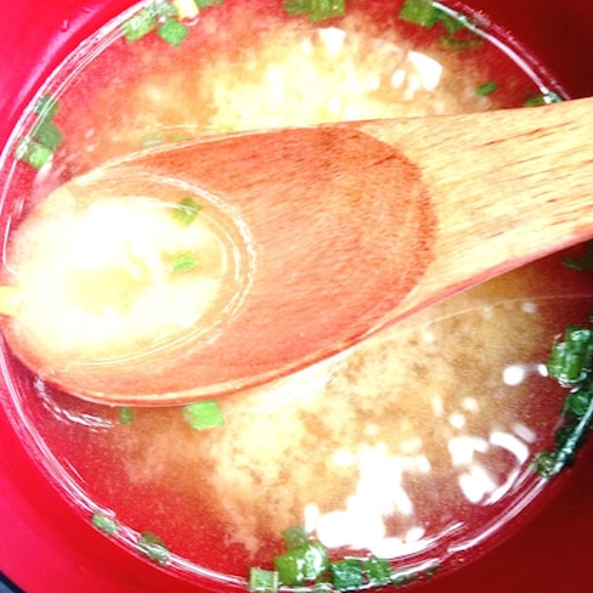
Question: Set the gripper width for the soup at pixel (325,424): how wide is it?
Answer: 86 mm.

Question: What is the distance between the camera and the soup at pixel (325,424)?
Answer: 171 mm.

